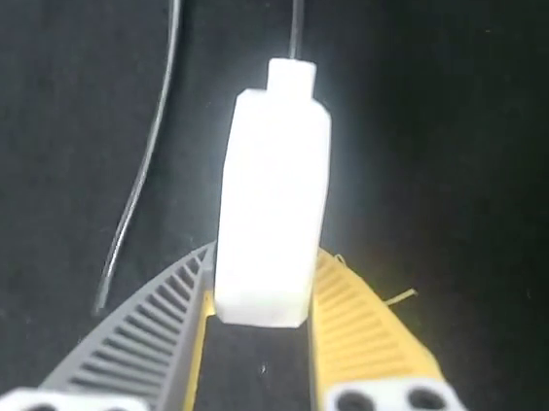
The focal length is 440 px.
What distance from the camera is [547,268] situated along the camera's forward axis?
0.156m

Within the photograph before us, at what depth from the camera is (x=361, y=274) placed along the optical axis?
16.0 cm

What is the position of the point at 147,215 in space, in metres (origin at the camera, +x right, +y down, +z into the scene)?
(-0.044, 0.003, 0.155)

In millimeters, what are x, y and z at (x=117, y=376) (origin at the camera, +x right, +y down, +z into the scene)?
(-28, 31, 81)

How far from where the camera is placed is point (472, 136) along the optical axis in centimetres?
14.1

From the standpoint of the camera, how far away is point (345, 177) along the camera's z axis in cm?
14.8

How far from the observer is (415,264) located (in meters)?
0.158

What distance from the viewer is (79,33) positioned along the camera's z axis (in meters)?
0.134

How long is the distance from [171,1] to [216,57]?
2.0cm

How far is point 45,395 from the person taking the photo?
7.2cm

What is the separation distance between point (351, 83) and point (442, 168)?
0.136 feet

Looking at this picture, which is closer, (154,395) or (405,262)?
(154,395)

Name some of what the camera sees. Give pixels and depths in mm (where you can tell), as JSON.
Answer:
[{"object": "white block", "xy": [272, 188], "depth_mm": 94}, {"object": "thin wire", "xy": [296, 10]}]

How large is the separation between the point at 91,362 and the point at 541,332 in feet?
0.514

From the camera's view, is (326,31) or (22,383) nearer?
(326,31)

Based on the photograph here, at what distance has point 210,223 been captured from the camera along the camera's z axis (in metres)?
0.156

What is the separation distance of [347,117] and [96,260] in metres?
0.103
